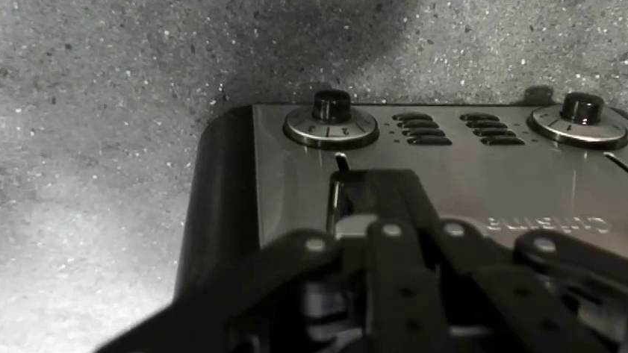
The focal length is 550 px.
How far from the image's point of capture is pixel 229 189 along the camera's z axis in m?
0.242

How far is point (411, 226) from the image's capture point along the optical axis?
0.134m

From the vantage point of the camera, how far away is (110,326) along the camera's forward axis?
40.2cm

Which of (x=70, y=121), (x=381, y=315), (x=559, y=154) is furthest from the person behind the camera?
(x=70, y=121)

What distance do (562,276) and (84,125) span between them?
0.283 meters

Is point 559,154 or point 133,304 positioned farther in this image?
point 133,304

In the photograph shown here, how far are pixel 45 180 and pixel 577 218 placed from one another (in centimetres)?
29.6

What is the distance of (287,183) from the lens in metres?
0.238

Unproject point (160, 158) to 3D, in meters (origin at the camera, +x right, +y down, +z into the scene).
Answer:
(-0.096, -0.011, 0.339)

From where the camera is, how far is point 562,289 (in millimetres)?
117

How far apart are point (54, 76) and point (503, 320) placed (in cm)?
28.9

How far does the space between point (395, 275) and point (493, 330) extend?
1.9 centimetres

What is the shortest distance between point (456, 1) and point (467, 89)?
2.26 inches

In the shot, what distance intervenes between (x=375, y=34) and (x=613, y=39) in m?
0.151

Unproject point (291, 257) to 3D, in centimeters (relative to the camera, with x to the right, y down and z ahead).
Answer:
(-0.5, 1.7, 11.7)

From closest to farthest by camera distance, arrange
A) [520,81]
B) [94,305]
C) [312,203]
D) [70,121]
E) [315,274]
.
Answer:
1. [315,274]
2. [312,203]
3. [70,121]
4. [520,81]
5. [94,305]

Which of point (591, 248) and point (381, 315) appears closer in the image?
point (381, 315)

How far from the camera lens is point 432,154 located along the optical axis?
0.909 feet

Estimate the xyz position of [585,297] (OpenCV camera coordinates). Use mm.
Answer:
(55, 24, 115)

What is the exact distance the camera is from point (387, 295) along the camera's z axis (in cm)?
9.8

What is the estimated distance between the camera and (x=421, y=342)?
8.6 cm

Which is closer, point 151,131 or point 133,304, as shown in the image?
point 151,131

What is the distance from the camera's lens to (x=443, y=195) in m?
0.244
